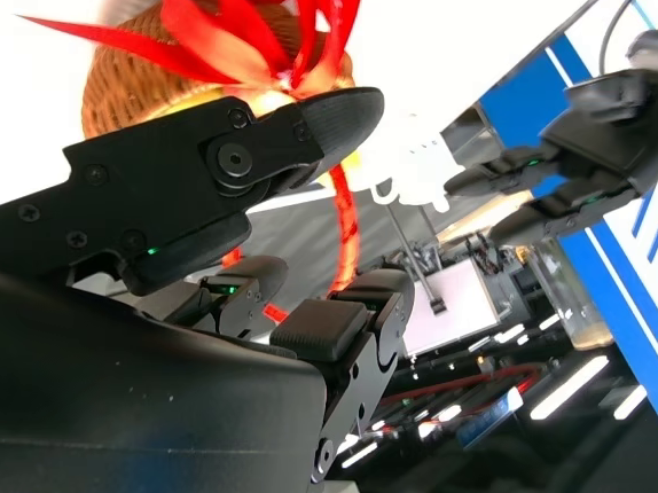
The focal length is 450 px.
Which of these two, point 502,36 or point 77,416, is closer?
point 77,416

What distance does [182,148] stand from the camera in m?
0.080

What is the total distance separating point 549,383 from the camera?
399.1cm

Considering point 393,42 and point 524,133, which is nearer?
point 393,42

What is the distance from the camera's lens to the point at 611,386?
3.602 m

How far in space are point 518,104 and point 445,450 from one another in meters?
3.194

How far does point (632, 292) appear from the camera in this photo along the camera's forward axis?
3.217 feet

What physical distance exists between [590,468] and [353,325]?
3.436 meters

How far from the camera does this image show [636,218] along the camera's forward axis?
3.105 ft

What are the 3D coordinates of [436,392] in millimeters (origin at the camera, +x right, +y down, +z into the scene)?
(1060, 1449, 4437)

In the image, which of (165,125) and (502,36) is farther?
(502,36)

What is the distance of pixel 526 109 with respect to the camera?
1105mm

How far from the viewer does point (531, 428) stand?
3450 mm

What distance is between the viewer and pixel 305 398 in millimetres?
86

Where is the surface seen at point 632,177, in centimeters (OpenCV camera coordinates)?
(20.8, -4.8, 30.8)

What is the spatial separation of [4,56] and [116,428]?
0.294 metres

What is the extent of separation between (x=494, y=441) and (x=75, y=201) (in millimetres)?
3946
